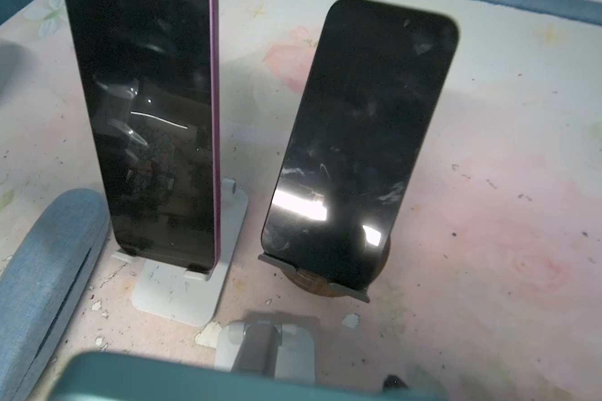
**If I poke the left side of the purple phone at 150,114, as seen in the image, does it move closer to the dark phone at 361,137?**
yes

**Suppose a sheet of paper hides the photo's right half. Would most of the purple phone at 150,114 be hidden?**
no

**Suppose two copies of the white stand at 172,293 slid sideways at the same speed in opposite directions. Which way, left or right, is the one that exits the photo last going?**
right

